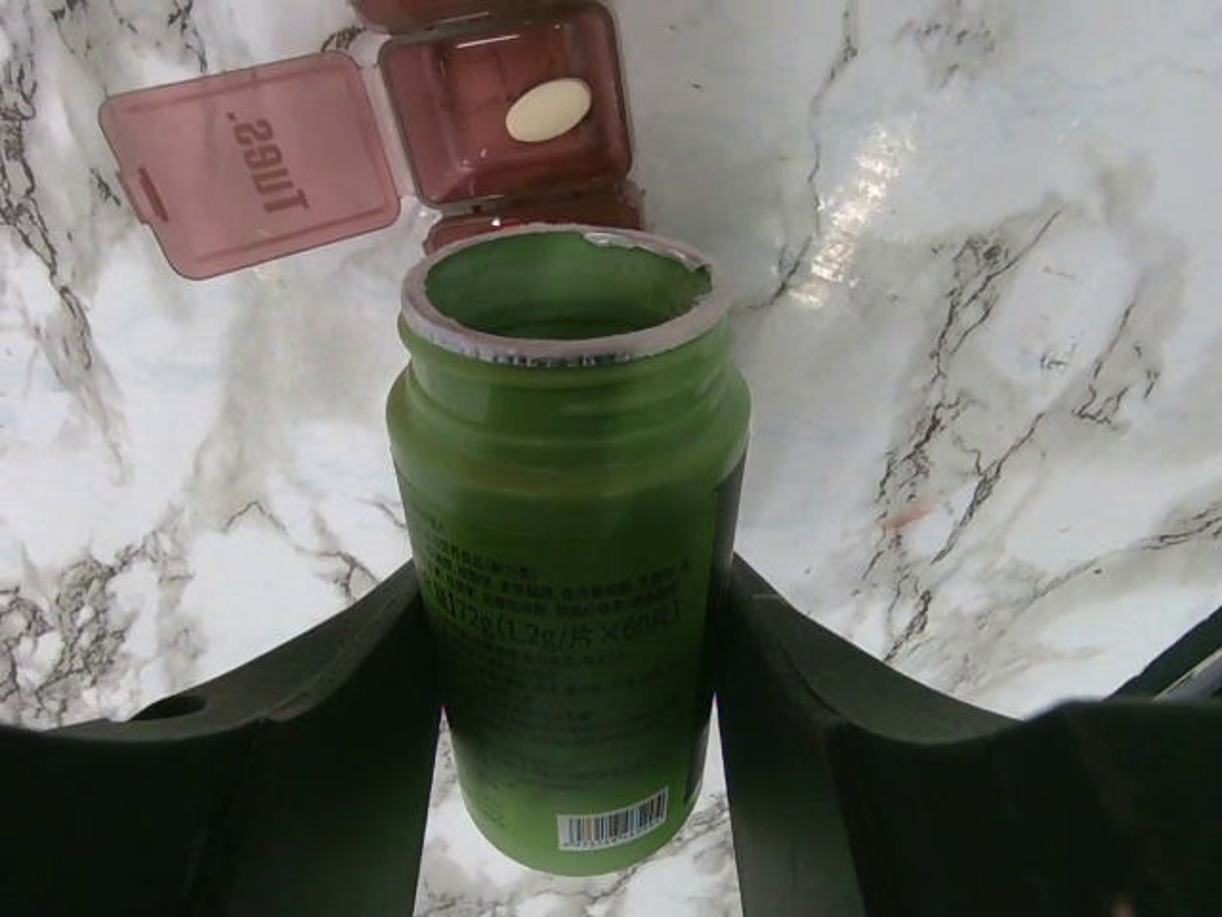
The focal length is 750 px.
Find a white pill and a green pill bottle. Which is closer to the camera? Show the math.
White pill: pixel (554, 106), depth ≈ 13.1 cm
Green pill bottle: pixel (569, 405), depth ≈ 8.3 cm
Depths: 8.3 < 13.1
Closer: green pill bottle
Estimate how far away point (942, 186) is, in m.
0.141
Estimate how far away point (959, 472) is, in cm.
17.8
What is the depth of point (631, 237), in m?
0.106
